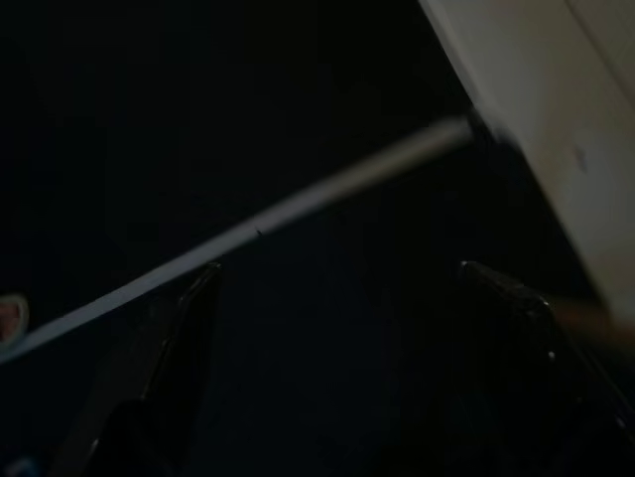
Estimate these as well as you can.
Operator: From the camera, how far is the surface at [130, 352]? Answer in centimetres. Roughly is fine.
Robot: 7 cm
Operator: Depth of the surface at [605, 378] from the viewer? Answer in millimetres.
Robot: 68 mm
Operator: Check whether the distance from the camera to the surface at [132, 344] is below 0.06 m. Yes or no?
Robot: no
